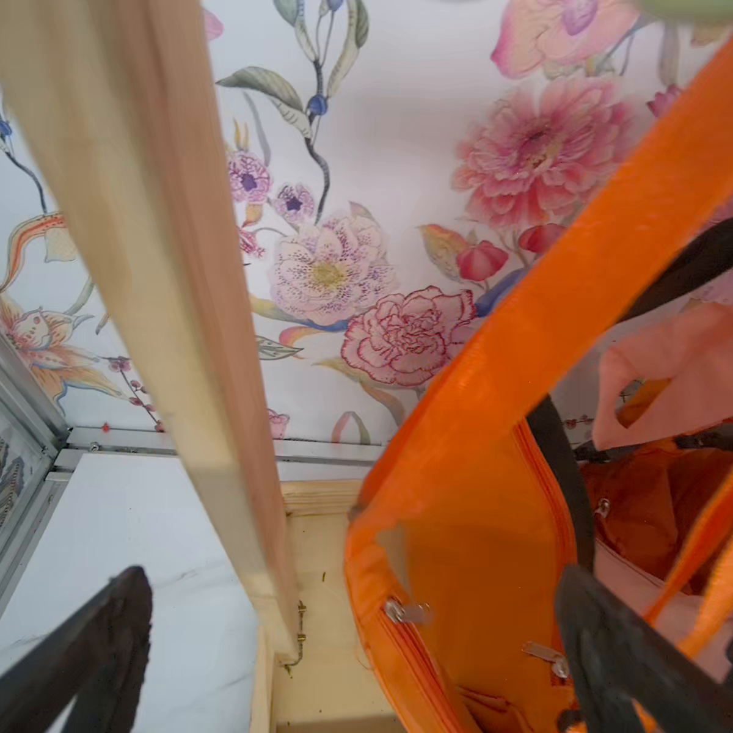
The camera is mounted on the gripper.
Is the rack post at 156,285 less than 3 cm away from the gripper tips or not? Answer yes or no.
No
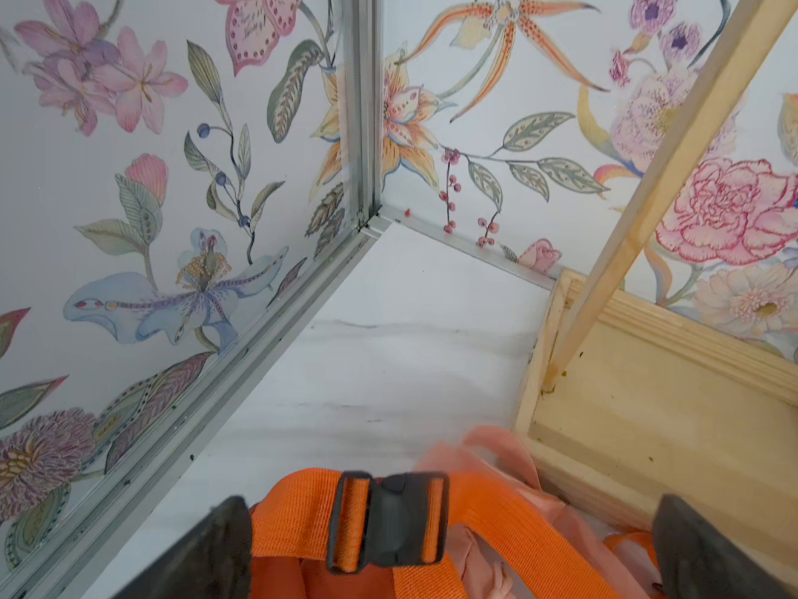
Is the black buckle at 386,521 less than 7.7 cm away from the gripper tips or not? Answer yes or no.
No
